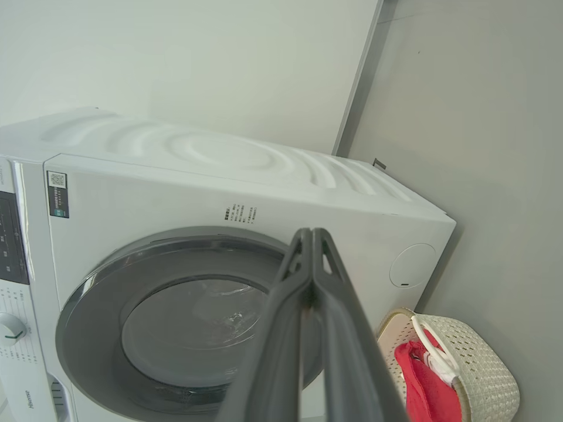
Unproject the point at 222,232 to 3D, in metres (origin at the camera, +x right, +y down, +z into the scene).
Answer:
(-0.090, 0.034, 0.444)

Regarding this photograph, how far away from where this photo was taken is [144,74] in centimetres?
92.1

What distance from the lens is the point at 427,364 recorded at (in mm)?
435

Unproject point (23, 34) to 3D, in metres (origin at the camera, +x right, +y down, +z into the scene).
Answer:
(-0.728, -0.497, 0.850)

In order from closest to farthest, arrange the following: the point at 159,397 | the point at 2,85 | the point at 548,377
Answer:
the point at 548,377, the point at 159,397, the point at 2,85

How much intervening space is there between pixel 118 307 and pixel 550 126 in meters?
0.767

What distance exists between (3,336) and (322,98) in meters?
1.016

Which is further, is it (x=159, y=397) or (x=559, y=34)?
(x=159, y=397)

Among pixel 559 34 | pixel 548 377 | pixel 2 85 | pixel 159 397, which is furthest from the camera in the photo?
pixel 2 85

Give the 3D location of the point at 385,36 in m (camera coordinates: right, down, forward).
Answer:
(0.342, -0.575, 0.953)

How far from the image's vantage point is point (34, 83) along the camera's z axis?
896mm

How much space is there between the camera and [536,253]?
0.410 meters

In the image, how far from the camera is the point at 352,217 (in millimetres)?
473

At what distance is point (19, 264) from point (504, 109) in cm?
91.3

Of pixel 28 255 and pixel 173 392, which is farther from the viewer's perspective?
pixel 173 392

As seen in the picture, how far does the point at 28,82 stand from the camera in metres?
0.895

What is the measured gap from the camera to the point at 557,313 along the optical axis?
0.358 meters

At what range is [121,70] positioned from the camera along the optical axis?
91.0cm

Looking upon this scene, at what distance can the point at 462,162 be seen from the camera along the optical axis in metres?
0.610

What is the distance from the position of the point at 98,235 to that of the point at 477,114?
2.458 ft

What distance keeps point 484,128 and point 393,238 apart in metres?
0.317

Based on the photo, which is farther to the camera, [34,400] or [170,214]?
[34,400]

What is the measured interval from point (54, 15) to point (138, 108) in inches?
12.08
